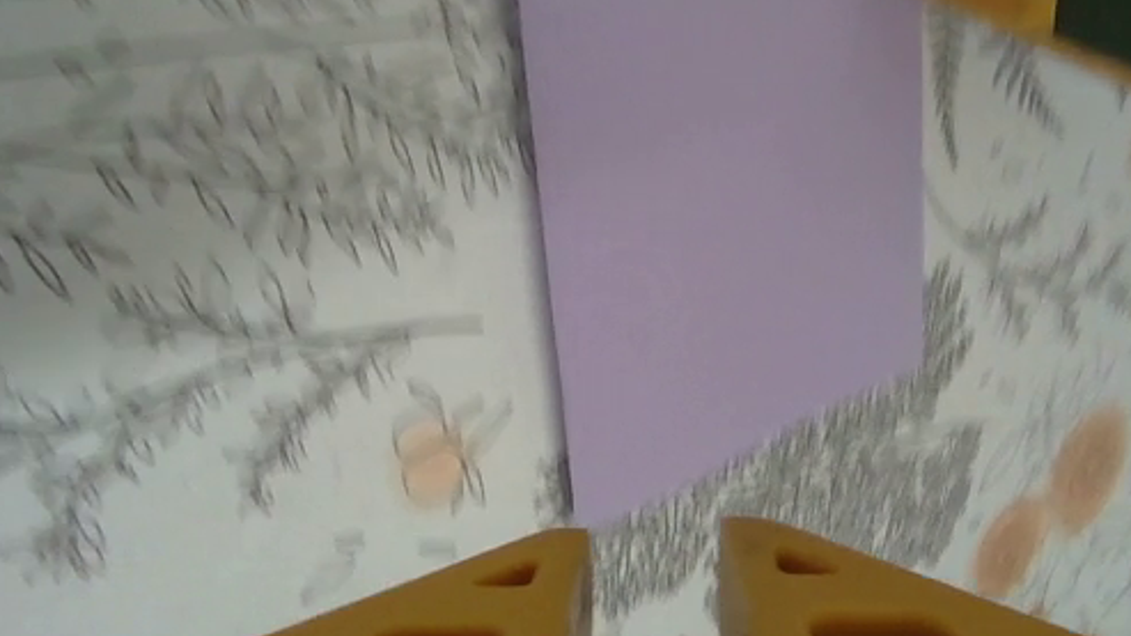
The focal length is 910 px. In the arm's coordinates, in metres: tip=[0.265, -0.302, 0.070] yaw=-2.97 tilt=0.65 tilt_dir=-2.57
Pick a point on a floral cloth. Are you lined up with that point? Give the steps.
Floral cloth: pixel (230, 354)
Where the gripper would land, going straight down: (429, 387)
Error right in the picture: about -0.028 m
Error up in the picture: about 0.012 m
Picture right, in the arm's axes = (cos(yaw), sin(yaw)) = (cos(-2.97), sin(-2.97)) = (-0.985, -0.171)
Picture up, in the arm's axes = (-sin(yaw), cos(yaw)) = (0.171, -0.985)
Move = error right * picture right + error up * picture up = -0.028 * (-0.985, -0.171) + 0.012 * (0.171, -0.985) = (0.030, -0.007) m
Goal = tip + move = (0.265, -0.302) + (0.030, -0.007) = (0.295, -0.309) m
Distance to move = sqrt(0.030^2 + (-0.007)^2) = 0.031 m
Lined up (within 0.02 m)? 0.031 >= 0.02, so no
